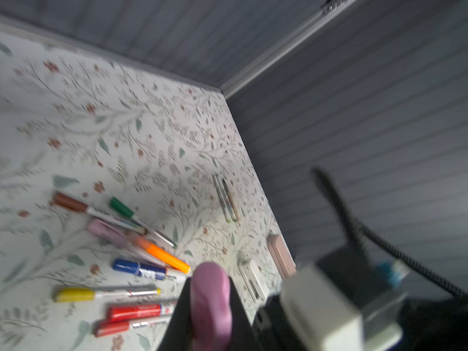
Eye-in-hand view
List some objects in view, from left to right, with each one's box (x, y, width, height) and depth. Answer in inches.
yellow marker: [54, 285, 107, 17], 9.0 in
brown marker: [54, 192, 91, 43], 10.1 in
pink eraser: [87, 219, 42, 29], 11.0 in
red marker: [95, 314, 76, 24], 9.6 in
red marker: [107, 301, 70, 21], 10.0 in
green marker: [110, 197, 67, 51], 12.1 in
bright green object: [110, 197, 24, 21], 12.1 in
blue marker: [112, 259, 75, 24], 11.5 in
orange marker: [129, 232, 61, 42], 12.3 in

